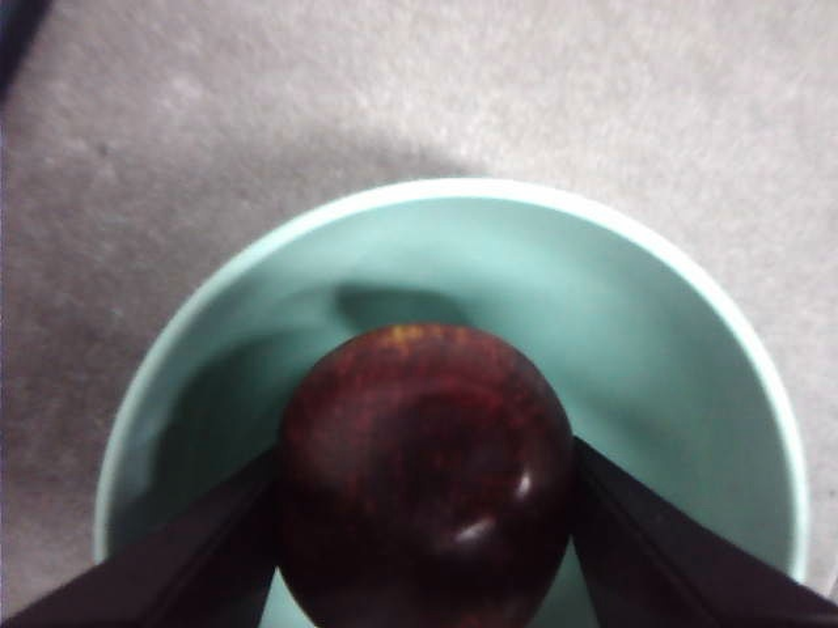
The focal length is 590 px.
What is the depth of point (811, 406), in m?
0.164
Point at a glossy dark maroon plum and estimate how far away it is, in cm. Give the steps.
Location: (426, 448)
Endpoints: (279, 475), (570, 475)
Size in the image = 570 - 279 = 291 px
Actual size ~ 4.8 cm
Depth = focal length * actual size / size in the image = 590 * 4.8 / 291 = 9.7 cm
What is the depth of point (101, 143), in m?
0.151
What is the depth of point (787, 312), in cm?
16.3
